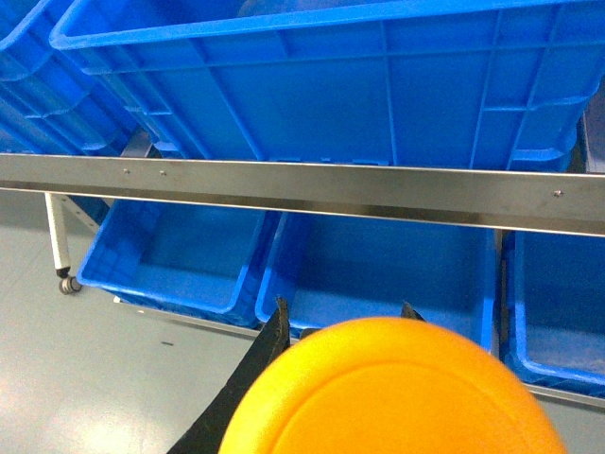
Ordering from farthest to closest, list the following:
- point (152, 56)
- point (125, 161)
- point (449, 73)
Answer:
point (125, 161), point (152, 56), point (449, 73)

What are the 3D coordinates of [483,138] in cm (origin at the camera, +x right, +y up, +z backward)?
(13.4, 7.6, -29.1)

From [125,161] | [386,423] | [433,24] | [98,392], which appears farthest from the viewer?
[98,392]

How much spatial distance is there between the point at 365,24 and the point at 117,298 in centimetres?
93.5

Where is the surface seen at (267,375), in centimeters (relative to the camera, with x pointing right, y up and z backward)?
(-0.8, -2.6, -7.1)

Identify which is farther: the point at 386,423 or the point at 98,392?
the point at 98,392

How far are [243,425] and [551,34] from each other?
24.6 cm

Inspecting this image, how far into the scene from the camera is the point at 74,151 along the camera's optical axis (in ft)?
1.527

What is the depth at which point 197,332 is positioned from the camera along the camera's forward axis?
109.6cm

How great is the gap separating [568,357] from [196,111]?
0.757m

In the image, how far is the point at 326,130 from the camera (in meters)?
0.323

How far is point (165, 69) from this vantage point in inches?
11.67

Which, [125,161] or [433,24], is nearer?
[433,24]

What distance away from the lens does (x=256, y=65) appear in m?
0.274

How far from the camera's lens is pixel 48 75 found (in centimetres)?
36.9

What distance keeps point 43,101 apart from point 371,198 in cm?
35.5

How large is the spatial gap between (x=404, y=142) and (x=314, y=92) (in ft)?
0.283

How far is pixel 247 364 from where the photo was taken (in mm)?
86

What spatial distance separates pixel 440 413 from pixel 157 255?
40.65 inches

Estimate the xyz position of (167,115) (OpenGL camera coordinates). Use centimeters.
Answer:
(-13.4, 11.4, -35.6)

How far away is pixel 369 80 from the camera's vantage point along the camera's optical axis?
26.5 centimetres

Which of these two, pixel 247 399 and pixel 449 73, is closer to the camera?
pixel 247 399

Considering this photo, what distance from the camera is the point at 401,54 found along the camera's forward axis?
23.7cm
